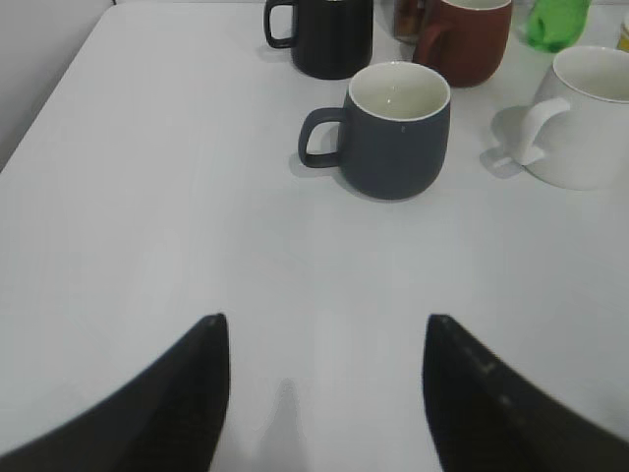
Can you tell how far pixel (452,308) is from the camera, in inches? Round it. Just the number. 13
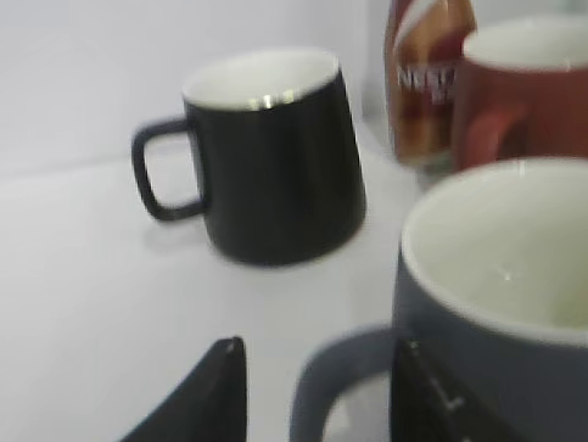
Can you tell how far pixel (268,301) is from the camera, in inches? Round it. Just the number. 11
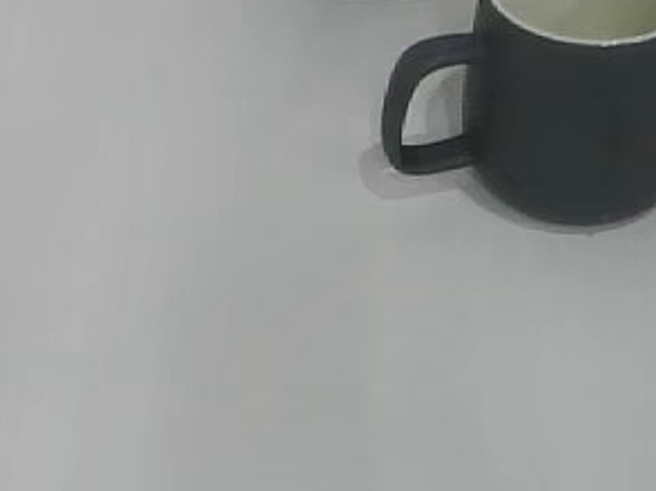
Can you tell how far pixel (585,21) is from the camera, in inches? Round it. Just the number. 16
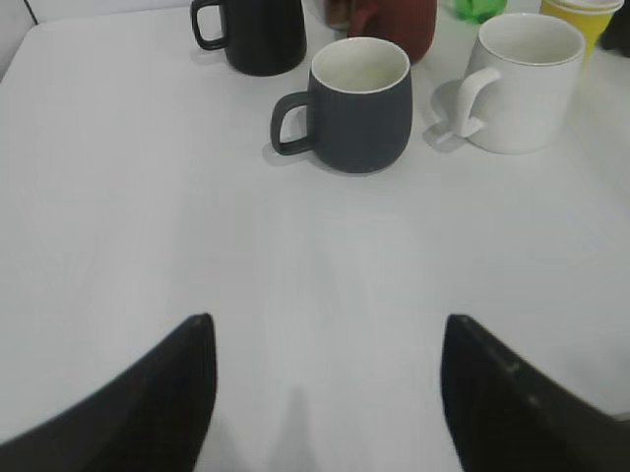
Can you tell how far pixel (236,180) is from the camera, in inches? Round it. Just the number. 16
